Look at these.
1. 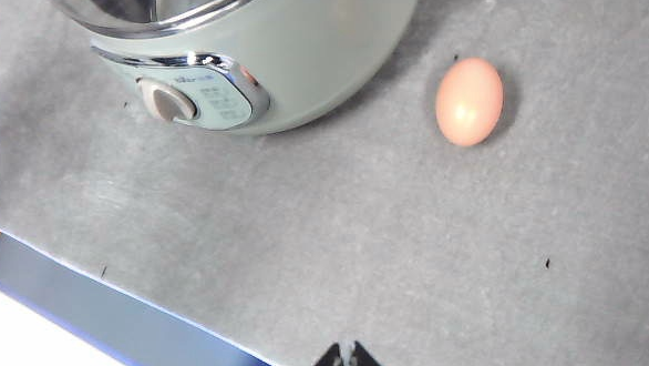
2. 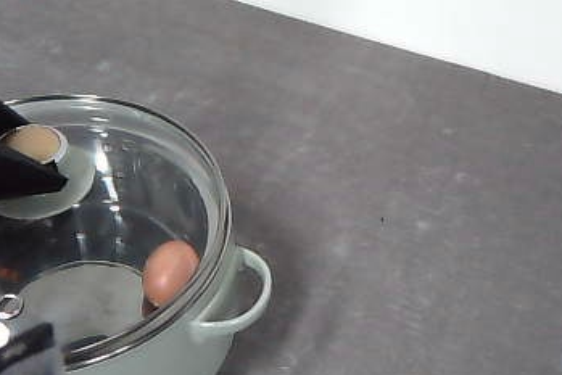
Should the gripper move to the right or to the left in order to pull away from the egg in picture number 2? right
